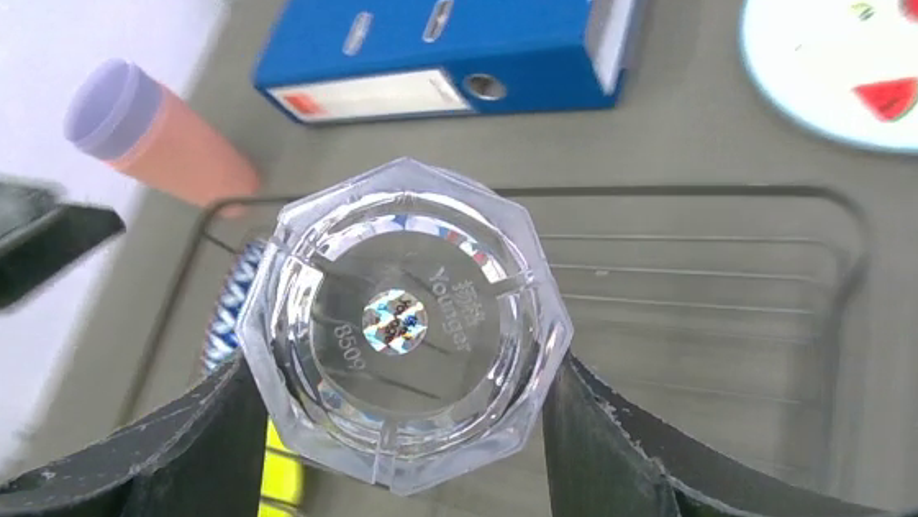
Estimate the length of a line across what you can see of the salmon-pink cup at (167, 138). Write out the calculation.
Physical size ≈ 7.7 cm
Edge pixels: (138, 179), (189, 109)
Size in pixels = sqrt((189 - 138)^2 + (179 - 109)^2) = 87 px
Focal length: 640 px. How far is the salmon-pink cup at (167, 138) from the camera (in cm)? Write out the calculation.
Depth = focal length * physical size / size in pixels = 640 * 7.7 / 87 = 56.6 cm
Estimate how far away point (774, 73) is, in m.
0.38
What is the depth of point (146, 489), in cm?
7.5
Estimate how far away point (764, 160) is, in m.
0.38
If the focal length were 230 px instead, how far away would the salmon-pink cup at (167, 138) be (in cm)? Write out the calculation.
Depth = focal length * physical size / size in pixels = 230 * 7.7 / 87 = 20.4 cm
